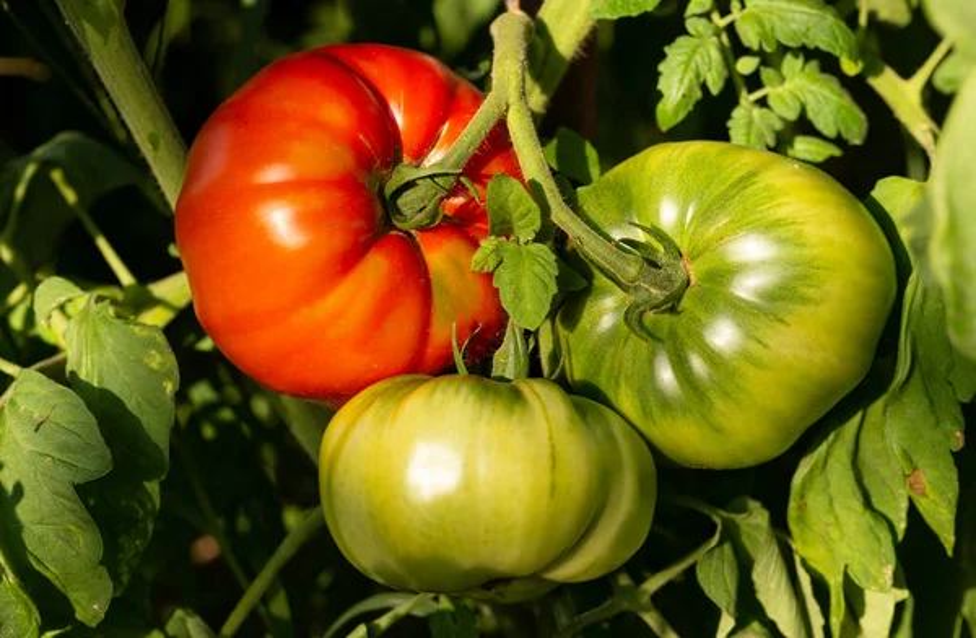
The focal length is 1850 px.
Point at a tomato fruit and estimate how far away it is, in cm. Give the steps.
Pixel: (332, 223)
Opposite edges: (322, 399), (352, 44)
Apparent size = sqrt((352 - 322)^2 + (399 - 44)^2) = 356 px
Real size: about 10.3 cm
Distance from the camera = focal length * real size / apparent size = 1850 * 10.3 / 356 = 53.5 cm
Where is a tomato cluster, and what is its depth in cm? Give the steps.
Pixel: (420, 288)
Opposite edges: (181, 254), (845, 391)
Apparent size = sqrt((845 - 181)^2 + (391 - 254)^2) = 678 px
Real size: about 19.2 cm
Distance from the camera = focal length * real size / apparent size = 1850 * 19.2 / 678 = 52.4 cm
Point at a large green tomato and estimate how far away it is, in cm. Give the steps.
Pixel: (734, 305)
Opposite edges: (649, 438), (812, 168)
Apparent size = sqrt((812 - 649)^2 + (438 - 168)^2) = 315 px
Real size: about 8.9 cm
Distance from the camera = focal length * real size / apparent size = 1850 * 8.9 / 315 = 52.3 cm
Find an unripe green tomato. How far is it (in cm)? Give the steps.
Pixel: (482, 485)
Opposite edges: (322, 476), (654, 498)
Apparent size = sqrt((654 - 322)^2 + (498 - 476)^2) = 333 px
Real size: about 8.8 cm
Distance from the camera = focal length * real size / apparent size = 1850 * 8.8 / 333 = 48.9 cm
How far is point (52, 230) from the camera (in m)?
0.667
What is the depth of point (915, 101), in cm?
60.8
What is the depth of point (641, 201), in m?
0.542
